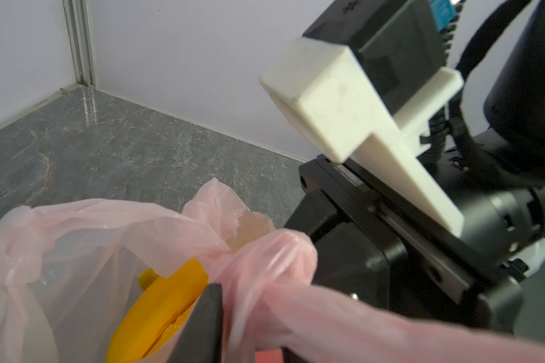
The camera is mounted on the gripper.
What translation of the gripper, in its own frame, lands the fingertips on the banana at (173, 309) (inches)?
left 2.1 inches, down 3.7 inches and forward 2.3 inches

